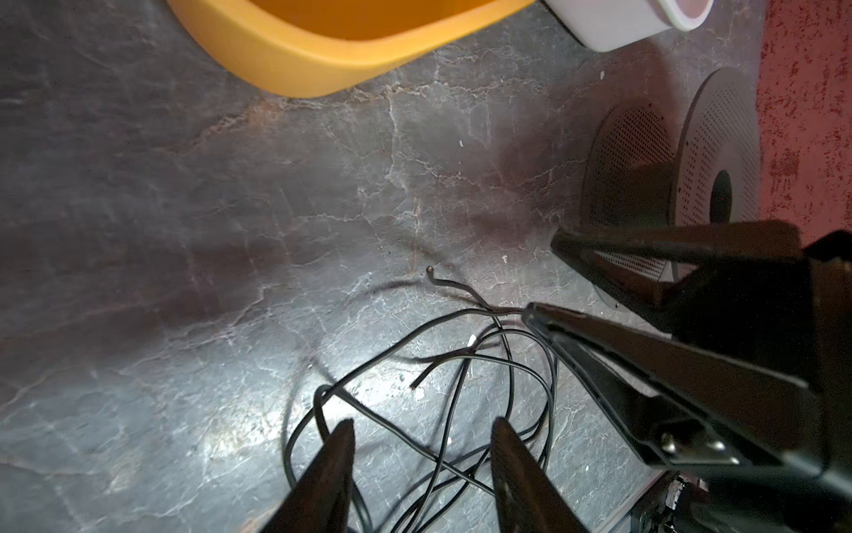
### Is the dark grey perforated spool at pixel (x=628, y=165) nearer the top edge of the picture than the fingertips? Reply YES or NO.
YES

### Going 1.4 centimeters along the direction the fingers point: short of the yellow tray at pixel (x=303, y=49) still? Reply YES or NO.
YES

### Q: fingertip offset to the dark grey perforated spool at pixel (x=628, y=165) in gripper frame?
right: 20.2 centimeters, up: 3.8 centimeters, forward: 23.5 centimeters

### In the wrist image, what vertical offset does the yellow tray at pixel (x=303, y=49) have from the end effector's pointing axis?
up: 9.9 centimeters

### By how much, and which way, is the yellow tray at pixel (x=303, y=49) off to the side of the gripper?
left: 3.0 centimeters

